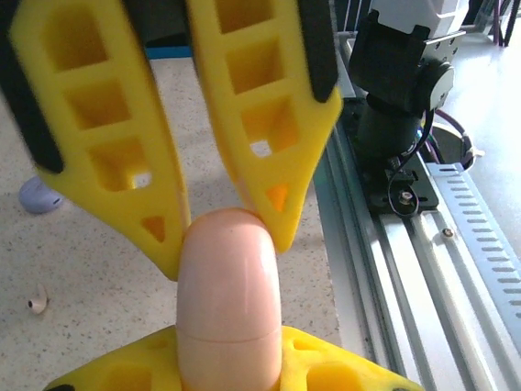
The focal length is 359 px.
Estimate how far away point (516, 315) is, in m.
0.291
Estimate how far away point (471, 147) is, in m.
0.407
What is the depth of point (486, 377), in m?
0.261
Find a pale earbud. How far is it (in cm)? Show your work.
Pixel: (37, 299)
Opposite edges: (32, 311), (45, 292)
Span in the image = √((45 - 32)² + (311 - 292)²) = 23 px
Real span ≈ 2.1 cm
Depth = focal length × real span / span in the image = 359 × 2.1 / 23 = 32.8 cm
